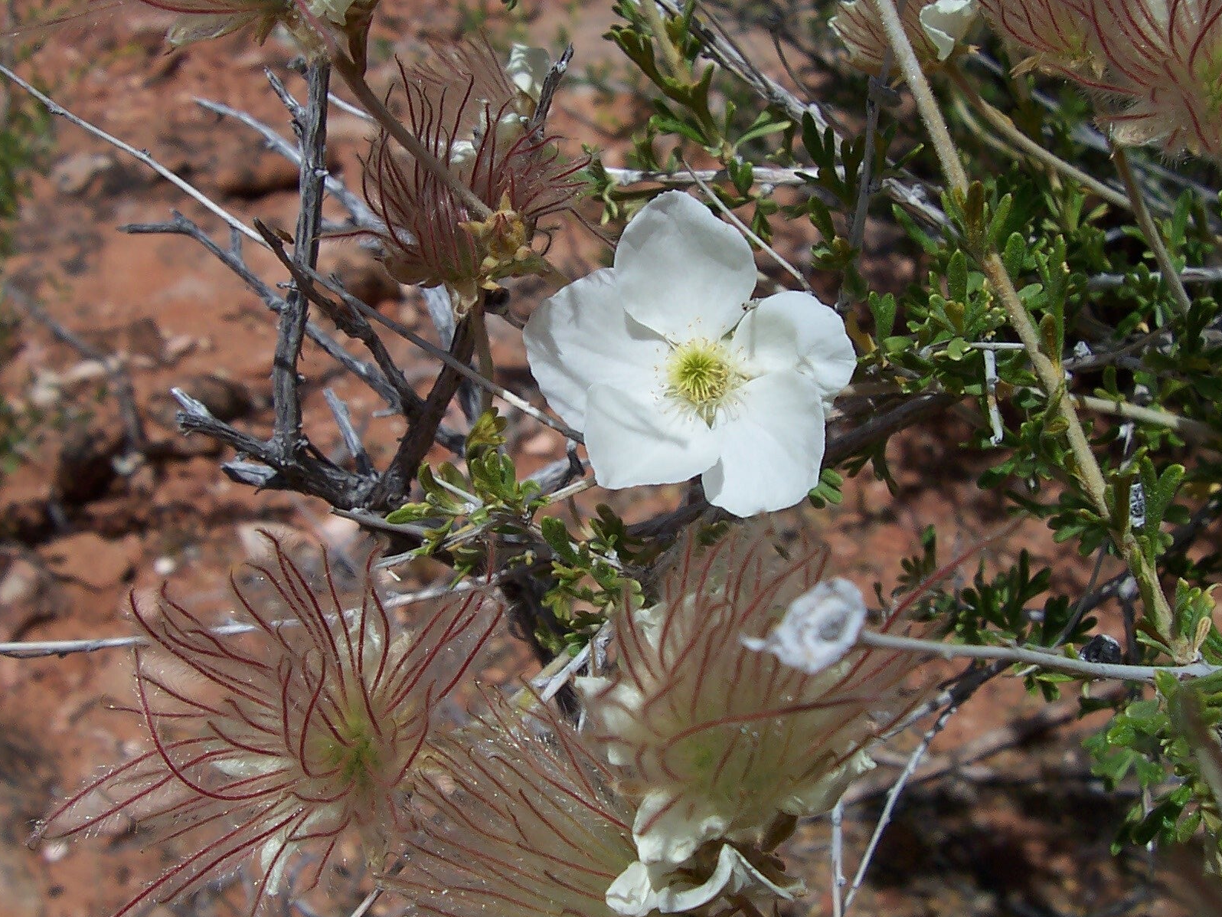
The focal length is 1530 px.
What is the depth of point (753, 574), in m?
0.139
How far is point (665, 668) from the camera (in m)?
0.135
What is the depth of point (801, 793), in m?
0.131
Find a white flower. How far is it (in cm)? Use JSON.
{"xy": [691, 363], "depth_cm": 15.5}
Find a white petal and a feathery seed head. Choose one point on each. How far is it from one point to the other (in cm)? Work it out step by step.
White petal: at (683, 891), depth ≈ 13.0 cm
Feathery seed head: at (278, 728), depth ≈ 14.7 cm
Gap in the image plane ≈ 4.0 cm
Depth gap = 14.7 − 13.0 = 1.7 cm
Distance = √(gap in the image plane² + depth gap²) = √(4.0² + 1.7²) = 4.3 cm
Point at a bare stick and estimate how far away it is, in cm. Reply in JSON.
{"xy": [303, 257], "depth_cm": 15.1}
